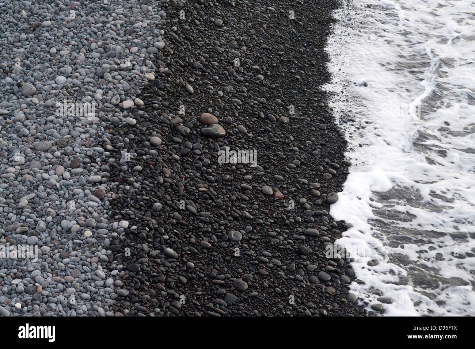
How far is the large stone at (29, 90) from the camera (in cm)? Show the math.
Edge pixels: (21, 90), (36, 90)
Physical size ≈ 28.9 cm
Size in the image = 36 - 21 = 15 px
Focal length ≈ 380 px
Distance = focal length * physical size / size in the image = 380 * 28.9 / 15 = 732.1 cm
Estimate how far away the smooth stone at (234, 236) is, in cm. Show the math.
Edge pixels: (228, 236), (242, 236)
Physical size ≈ 22.9 cm
Size in the image = 242 - 228 = 14 px
Distance = focal length * physical size / size in the image = 380 * 22.9 / 14 = 621.6 cm
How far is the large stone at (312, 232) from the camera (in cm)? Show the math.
Edge pixels: (304, 231), (319, 234)
Physical size ≈ 26.4 cm
Size in the image = sqrt((319 - 304)^2 + (234 - 231)^2) = 15 px
Distance = focal length * physical size / size in the image = 380 * 26.4 / 15 = 668.8 cm
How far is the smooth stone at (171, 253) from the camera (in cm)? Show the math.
Edge pixels: (163, 250), (178, 257)
Physical size ≈ 24.8 cm
Size in the image = sqrt((178 - 163)^2 + (257 - 250)^2) = 17 px
Distance = focal length * physical size / size in the image = 380 * 24.8 / 17 = 554.4 cm
